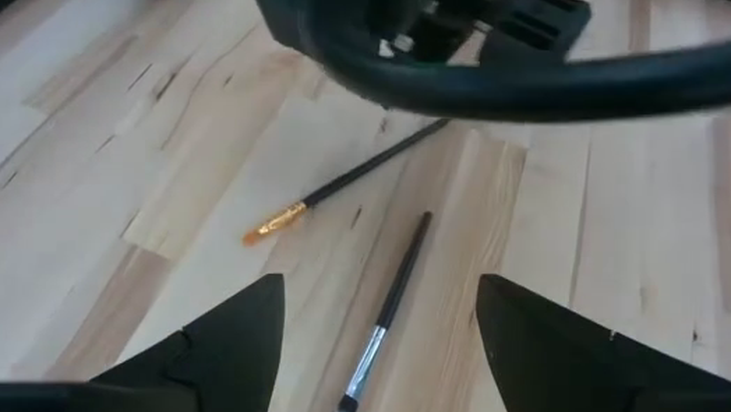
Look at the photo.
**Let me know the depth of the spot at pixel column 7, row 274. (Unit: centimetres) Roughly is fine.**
23

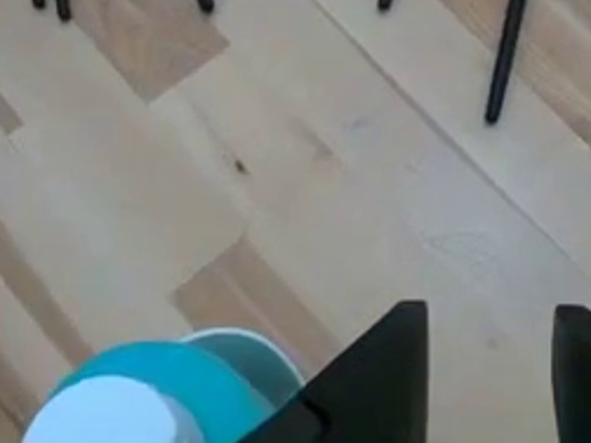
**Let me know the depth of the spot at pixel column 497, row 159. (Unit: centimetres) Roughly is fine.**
32

